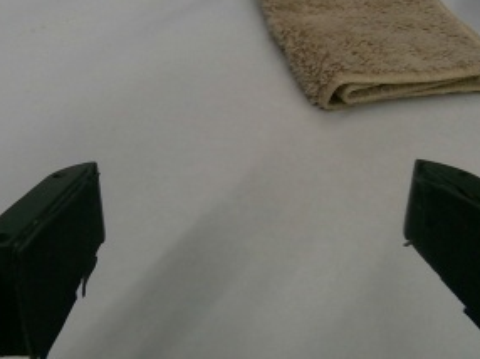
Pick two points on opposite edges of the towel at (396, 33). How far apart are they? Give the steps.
True size ≈ 13.5 cm
Endpoints: (271, 33), (477, 33)
Apparent size = 477 - 271 = 206 px
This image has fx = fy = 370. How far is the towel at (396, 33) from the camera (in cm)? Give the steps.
Distance = focal length × true size / apparent size = 370 × 13.5 / 206 = 24.2 cm
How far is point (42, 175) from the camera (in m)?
0.167
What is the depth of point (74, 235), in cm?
8.0
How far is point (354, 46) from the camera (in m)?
0.209
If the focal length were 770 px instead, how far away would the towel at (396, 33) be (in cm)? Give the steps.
Distance = focal length × true size / apparent size = 770 × 13.5 / 206 = 50.5 cm
